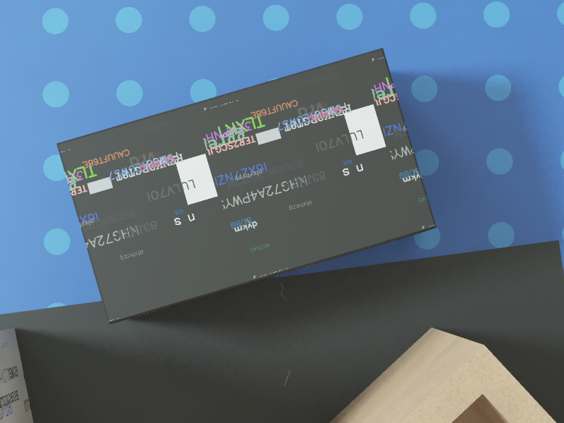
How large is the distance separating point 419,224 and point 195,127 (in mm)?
94

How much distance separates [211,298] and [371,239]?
9.6 centimetres

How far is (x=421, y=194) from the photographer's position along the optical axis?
0.59 meters

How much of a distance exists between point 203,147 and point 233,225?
0.03 m

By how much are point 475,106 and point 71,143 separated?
0.18 metres

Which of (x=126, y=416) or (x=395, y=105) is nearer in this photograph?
(x=395, y=105)

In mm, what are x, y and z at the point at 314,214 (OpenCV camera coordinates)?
(12, 1, 587)

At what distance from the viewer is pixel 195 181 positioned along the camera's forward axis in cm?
58.7

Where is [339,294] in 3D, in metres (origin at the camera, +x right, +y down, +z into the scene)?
(0.025, 0.035, 0.652)

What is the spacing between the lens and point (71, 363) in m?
0.65

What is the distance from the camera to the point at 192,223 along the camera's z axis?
0.59 metres

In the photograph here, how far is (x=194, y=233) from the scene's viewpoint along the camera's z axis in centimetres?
58.6

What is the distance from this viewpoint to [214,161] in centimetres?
58.8

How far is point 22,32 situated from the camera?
658 mm

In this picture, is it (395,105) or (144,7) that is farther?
(144,7)

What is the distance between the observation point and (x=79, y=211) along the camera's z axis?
587 mm

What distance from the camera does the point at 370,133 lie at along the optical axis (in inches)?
23.15

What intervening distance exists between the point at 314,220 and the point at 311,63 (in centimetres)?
9.7

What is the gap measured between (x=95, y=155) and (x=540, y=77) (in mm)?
199

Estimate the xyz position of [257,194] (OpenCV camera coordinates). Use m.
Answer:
(-0.009, -0.007, 0.587)
